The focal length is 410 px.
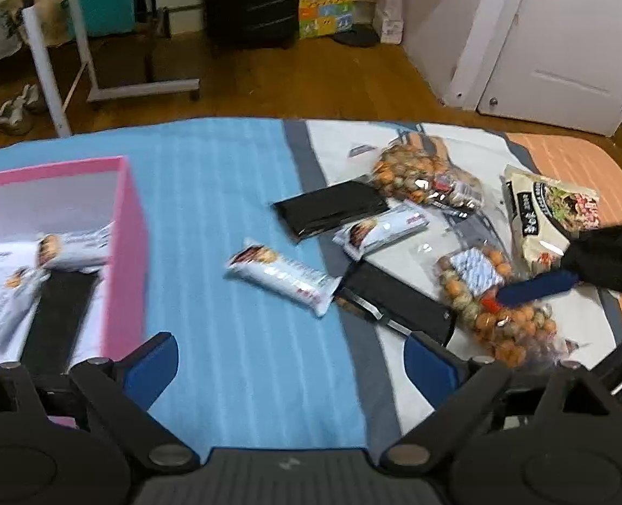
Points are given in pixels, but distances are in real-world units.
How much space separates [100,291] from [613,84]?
1895 mm

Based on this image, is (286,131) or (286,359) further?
(286,131)

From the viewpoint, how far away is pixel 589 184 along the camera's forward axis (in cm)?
52.5

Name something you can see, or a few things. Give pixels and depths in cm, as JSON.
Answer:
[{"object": "bed", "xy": [228, 190], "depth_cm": 44.5}, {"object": "pink box", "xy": [132, 233], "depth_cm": 31.6}]

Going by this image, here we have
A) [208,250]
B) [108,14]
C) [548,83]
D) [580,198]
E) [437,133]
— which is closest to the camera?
[208,250]

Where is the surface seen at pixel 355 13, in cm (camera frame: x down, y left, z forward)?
(-106.9, -21.2, 158.4)

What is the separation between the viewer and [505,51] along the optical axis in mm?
1152

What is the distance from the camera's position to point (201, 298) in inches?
14.55

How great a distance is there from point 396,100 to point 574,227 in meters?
1.08

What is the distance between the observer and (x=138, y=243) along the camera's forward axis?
33.8cm

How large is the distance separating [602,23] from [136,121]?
1.69 meters

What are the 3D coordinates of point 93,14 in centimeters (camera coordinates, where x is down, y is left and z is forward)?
(-78.3, 70.5, 101.7)

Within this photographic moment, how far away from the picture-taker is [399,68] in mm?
1493

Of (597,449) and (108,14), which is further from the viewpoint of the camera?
(108,14)

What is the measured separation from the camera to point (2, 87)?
114.5 centimetres

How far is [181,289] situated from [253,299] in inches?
2.77

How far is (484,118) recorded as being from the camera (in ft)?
4.52

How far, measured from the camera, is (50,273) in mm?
339
